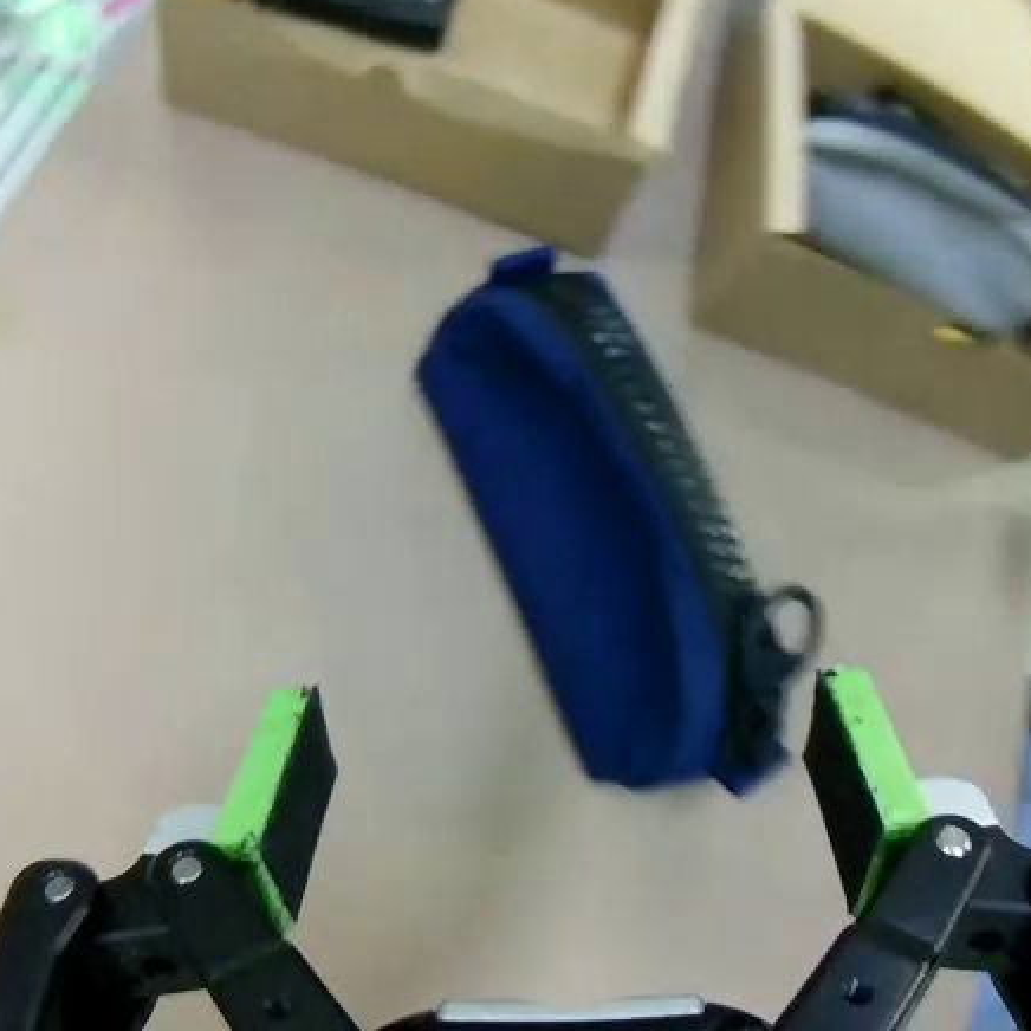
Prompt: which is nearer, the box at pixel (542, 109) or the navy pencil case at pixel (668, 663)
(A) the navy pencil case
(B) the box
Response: A

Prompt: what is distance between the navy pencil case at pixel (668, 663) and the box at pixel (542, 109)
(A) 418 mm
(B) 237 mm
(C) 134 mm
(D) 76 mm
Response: B

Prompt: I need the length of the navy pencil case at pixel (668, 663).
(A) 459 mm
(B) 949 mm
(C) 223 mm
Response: C

